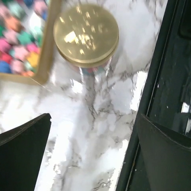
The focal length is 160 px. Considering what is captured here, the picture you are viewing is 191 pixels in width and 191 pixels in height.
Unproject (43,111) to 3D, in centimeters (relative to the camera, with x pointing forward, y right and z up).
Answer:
(24.8, -8.2, -2.5)

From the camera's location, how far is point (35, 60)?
0.235m

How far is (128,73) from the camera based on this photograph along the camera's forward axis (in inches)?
10.14

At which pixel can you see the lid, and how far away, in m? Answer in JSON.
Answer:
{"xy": [86, 34], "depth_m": 0.196}

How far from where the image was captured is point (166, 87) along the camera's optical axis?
255 mm

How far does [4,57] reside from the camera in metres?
0.242

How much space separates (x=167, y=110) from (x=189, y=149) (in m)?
0.200

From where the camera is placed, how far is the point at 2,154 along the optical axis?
0.251ft

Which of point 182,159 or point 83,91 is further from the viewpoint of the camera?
point 83,91

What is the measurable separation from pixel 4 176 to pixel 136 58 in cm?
24.0

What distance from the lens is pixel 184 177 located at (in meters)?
0.064

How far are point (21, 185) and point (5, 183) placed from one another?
0.019 meters

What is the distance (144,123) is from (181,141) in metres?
0.043

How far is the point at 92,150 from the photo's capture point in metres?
0.239

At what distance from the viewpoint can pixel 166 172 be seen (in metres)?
0.080

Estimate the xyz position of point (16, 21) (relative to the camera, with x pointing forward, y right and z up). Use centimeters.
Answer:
(25.0, -12.7, 11.8)

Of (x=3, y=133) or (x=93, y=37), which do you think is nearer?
(x=3, y=133)

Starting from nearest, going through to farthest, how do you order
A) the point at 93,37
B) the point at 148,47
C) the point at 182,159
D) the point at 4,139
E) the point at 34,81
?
the point at 182,159
the point at 4,139
the point at 93,37
the point at 34,81
the point at 148,47
